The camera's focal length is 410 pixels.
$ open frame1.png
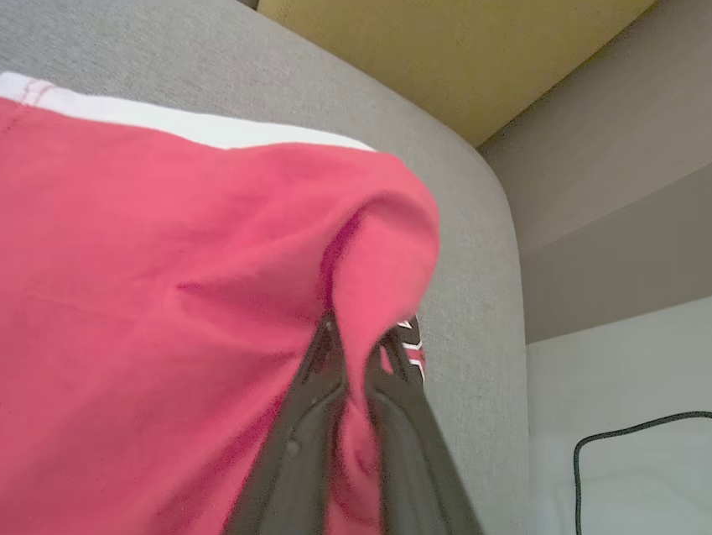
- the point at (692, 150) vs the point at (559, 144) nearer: the point at (692, 150)
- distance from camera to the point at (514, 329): 35.3 centimeters
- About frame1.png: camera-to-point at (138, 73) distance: 24.6 centimeters
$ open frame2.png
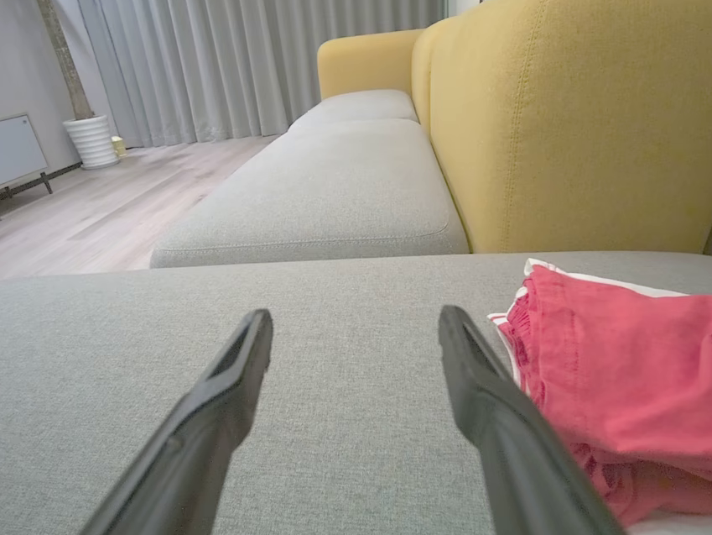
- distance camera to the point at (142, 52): 361.5 centimeters
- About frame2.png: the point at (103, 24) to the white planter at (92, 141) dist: 115.0 centimeters
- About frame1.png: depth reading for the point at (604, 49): 41.9 centimeters
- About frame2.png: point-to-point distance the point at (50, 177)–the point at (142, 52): 138.7 centimeters
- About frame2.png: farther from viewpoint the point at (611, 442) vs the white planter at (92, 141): the white planter at (92, 141)
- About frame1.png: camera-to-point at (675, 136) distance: 34.8 centimeters
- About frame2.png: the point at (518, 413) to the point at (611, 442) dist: 13.4 centimeters
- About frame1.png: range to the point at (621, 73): 40.4 centimeters
